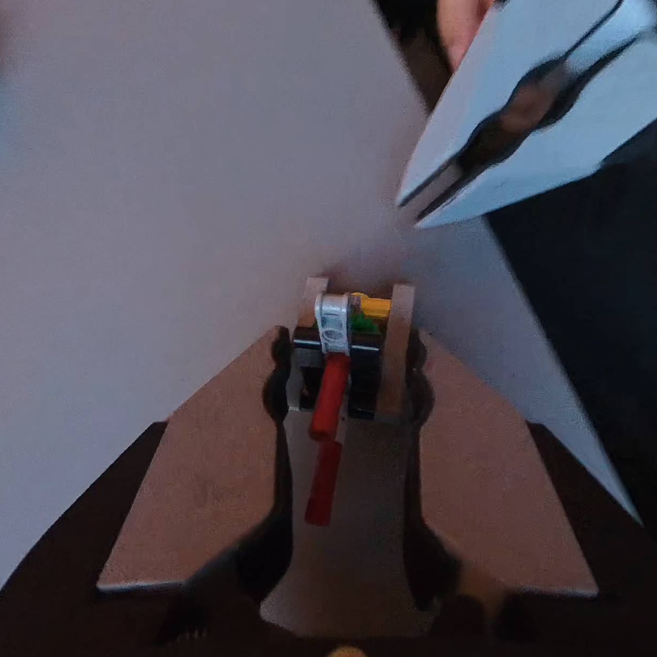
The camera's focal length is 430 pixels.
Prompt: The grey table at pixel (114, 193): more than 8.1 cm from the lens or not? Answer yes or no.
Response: yes

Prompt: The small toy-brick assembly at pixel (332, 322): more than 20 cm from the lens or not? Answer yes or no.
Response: no

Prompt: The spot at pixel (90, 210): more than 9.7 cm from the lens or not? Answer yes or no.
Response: yes

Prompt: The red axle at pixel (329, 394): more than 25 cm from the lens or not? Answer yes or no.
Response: no

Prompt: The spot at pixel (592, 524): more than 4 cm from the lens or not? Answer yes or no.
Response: yes

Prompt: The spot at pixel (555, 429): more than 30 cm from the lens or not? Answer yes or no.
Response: no

